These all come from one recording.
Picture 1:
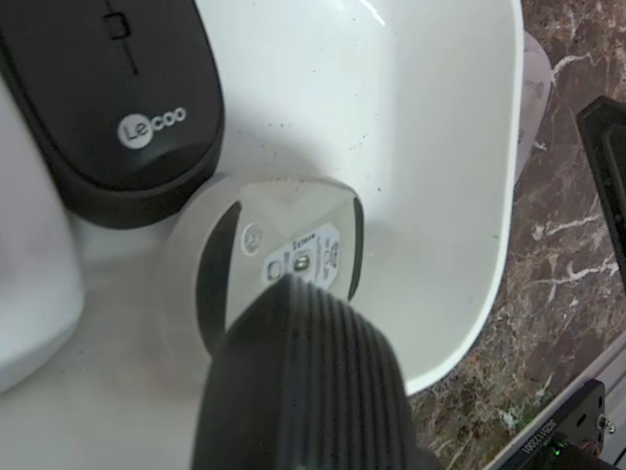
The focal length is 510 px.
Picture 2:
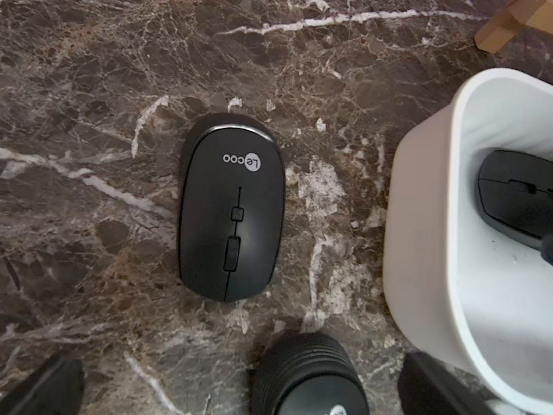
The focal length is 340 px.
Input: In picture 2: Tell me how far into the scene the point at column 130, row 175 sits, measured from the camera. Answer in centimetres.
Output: Depth: 18.2 cm.
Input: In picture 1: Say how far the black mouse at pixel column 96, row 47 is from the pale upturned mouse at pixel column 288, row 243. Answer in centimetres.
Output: The distance is about 8.0 cm.
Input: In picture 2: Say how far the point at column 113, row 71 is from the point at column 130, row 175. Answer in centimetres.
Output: It's about 6.0 cm.
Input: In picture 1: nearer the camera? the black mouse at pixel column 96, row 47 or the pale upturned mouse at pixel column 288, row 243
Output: Looks like the black mouse.
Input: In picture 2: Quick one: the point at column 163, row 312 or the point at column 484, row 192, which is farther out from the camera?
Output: The point at column 484, row 192 is further away.
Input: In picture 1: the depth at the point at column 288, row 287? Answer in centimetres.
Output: Looks like 8.6 cm.
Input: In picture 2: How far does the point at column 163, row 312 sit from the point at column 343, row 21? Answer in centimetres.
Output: Looks like 22.6 cm.
